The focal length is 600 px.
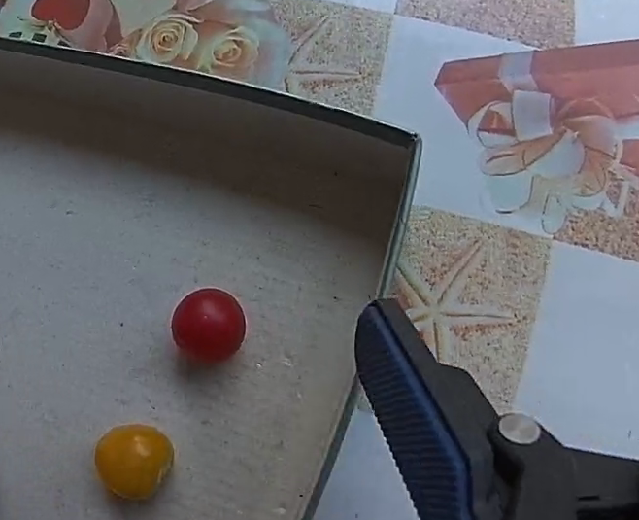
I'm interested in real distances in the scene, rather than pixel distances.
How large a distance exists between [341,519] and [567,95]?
0.150 meters

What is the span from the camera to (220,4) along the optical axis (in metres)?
0.198

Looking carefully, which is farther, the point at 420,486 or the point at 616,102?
the point at 616,102

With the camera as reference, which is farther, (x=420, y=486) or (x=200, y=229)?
(x=200, y=229)

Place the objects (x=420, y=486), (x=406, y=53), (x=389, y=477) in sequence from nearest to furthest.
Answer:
(x=420, y=486)
(x=389, y=477)
(x=406, y=53)

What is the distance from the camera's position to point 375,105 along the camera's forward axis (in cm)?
18.7

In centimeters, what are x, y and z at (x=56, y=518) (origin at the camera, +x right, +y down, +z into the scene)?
(-7.6, 8.5, 16.4)

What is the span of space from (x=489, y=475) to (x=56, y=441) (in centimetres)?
14.0

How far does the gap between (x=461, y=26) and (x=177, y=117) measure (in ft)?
0.336

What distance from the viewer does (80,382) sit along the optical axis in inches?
6.78

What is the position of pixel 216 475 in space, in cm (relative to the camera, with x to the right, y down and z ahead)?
(-2.7, 6.4, 16.7)

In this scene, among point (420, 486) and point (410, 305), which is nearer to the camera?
point (420, 486)

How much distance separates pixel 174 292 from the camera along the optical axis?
0.580 ft

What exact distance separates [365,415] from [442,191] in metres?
0.070

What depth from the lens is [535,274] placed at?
17.6 centimetres

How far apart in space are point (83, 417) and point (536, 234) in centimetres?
14.9

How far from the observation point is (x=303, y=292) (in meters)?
0.176

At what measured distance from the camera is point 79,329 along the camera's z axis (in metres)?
0.176

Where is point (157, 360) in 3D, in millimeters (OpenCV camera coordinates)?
(-47, 31, 173)

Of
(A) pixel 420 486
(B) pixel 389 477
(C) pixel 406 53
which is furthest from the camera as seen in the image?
(C) pixel 406 53

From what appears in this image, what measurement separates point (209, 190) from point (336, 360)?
6.5 centimetres

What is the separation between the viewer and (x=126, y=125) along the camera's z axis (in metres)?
0.186

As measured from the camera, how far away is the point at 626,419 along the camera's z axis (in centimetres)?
16.6
